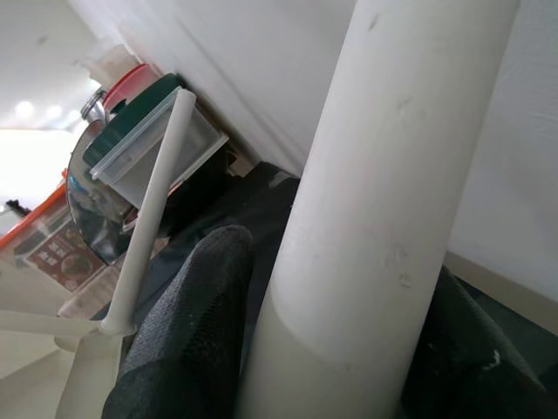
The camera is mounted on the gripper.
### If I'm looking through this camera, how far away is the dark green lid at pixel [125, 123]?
79.6 centimetres

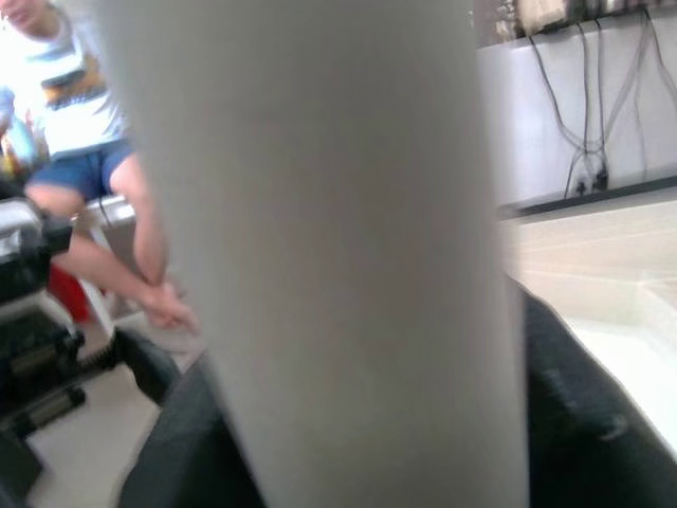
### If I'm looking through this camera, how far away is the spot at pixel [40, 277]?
20.9 centimetres

